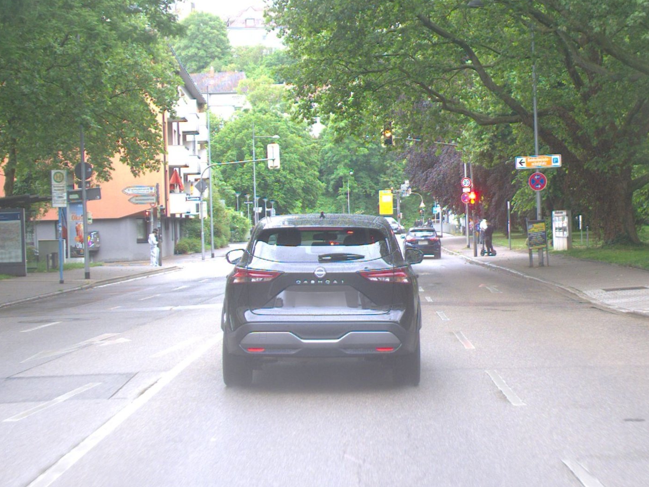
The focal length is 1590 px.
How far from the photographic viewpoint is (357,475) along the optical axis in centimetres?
980

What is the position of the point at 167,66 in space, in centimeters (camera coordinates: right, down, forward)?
(-573, -640, 5831)

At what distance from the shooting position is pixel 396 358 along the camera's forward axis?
1369 centimetres

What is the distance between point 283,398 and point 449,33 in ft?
164

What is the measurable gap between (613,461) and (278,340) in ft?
13.6

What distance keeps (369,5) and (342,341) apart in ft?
120

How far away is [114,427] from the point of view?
39.3 ft

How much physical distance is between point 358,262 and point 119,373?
12.4 ft

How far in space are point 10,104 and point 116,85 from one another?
13.5ft

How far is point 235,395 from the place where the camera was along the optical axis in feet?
47.0

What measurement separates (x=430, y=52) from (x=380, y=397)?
4370cm

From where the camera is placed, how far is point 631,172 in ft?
204

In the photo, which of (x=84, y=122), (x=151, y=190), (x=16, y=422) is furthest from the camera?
(x=151, y=190)

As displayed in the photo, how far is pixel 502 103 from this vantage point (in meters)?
70.9

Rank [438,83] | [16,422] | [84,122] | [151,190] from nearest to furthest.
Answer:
[16,422] < [84,122] < [438,83] < [151,190]

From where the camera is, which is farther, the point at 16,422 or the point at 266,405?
the point at 266,405

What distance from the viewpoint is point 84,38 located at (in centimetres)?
5052

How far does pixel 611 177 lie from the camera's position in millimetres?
62144

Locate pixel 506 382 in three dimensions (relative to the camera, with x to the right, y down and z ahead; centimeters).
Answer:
(173, 131, 1515)

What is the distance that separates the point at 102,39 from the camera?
44027 mm

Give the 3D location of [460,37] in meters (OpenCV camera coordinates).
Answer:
(5.06, -7.62, 59.35)

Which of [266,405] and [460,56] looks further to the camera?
[460,56]

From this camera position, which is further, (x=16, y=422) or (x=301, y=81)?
(x=301, y=81)
